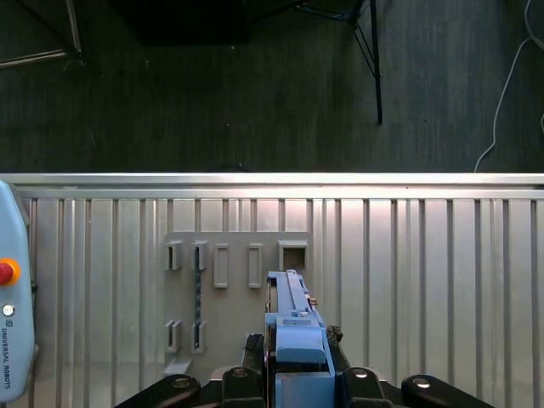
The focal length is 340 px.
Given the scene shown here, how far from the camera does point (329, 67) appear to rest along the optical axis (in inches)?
51.37

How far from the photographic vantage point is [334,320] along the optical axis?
18.58 inches

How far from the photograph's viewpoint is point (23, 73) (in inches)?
52.10

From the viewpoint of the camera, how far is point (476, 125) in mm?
1303

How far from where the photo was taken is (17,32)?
1320 millimetres

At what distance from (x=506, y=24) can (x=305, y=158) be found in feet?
3.133

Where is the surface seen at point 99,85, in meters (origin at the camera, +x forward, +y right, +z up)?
(1.317, -0.681, 0.484)

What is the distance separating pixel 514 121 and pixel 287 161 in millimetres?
905

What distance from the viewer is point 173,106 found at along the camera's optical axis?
1.312 m

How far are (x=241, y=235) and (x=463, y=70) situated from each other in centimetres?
129.5

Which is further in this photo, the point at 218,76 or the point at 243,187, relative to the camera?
the point at 218,76

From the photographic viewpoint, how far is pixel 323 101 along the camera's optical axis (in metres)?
1.304

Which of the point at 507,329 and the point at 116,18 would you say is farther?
the point at 116,18

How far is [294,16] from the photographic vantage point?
1.306 m

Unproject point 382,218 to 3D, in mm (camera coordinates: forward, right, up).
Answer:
(474, 156, -14)

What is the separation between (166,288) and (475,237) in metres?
0.442

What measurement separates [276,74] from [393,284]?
1.055m

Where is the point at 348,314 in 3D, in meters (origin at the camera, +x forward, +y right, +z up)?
(0.472, 0.108, -0.151)

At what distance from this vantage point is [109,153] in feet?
4.314

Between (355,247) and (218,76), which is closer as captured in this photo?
(355,247)

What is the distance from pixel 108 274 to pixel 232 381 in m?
0.435
